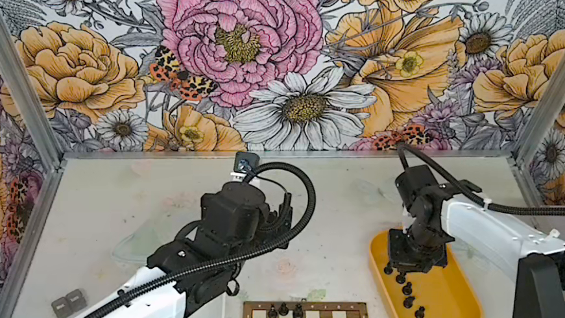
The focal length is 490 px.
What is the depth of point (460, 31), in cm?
103.8
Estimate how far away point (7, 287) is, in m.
1.06
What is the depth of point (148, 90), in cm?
114.8
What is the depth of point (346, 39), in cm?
105.0
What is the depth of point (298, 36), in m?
1.04
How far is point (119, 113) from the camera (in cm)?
119.9
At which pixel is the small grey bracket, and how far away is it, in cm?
(74, 298), 96.2 cm
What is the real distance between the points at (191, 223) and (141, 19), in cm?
58.1
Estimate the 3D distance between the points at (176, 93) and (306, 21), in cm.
34.4
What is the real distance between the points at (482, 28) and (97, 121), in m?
0.90
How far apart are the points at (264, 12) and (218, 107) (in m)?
0.26
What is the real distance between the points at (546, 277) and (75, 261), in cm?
88.6
